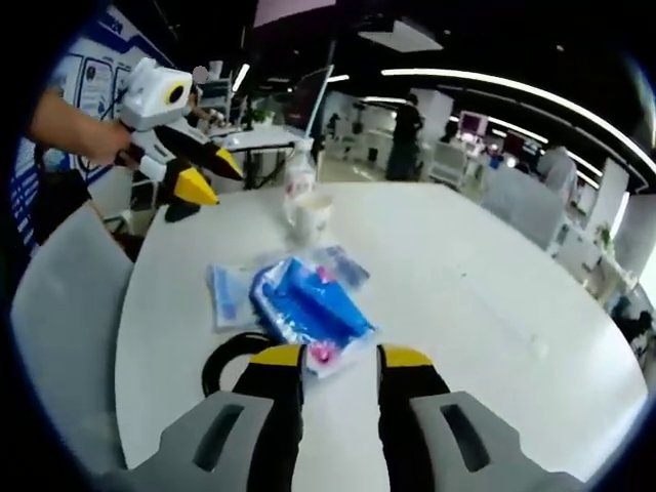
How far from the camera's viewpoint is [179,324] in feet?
0.699

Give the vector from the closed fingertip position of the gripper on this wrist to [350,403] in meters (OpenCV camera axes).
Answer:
(0.000, 0.099, 0.052)

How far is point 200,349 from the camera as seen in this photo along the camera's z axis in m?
0.196

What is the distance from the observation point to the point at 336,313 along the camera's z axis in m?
0.217

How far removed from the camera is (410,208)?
622mm

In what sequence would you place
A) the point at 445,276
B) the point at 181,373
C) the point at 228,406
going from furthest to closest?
the point at 445,276 > the point at 181,373 > the point at 228,406

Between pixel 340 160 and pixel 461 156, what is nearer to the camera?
pixel 461 156

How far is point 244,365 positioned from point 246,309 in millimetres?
77

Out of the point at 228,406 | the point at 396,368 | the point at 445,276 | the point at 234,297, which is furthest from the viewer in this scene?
the point at 445,276

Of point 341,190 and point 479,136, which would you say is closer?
point 341,190

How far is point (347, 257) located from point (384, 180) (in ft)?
11.891

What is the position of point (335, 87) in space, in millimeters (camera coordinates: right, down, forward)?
(-74, -4176, 4467)

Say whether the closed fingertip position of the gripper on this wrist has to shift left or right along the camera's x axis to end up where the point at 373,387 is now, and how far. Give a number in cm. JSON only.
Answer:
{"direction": "right", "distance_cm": 2.6}

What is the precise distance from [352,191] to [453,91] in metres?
5.469

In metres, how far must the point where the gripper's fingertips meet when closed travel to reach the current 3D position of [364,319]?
0.140

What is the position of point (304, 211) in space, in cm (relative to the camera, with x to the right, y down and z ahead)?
(-5.4, -6.1, 34.3)

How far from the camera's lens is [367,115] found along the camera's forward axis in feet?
14.271

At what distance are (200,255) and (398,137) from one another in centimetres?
362.7

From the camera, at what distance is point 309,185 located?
15.93 inches

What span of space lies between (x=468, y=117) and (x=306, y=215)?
3530mm

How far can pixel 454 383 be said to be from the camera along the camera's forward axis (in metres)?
0.198

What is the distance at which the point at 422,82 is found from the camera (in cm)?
378.6

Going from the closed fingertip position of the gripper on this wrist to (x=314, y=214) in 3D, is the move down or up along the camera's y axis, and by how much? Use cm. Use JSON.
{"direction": "up", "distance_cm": 11.2}

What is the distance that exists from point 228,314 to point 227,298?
0.086 feet

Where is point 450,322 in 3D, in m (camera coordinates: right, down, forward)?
(0.167, 0.108, 0.281)

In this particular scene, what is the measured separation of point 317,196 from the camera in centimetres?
39.6

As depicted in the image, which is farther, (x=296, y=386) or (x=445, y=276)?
(x=445, y=276)
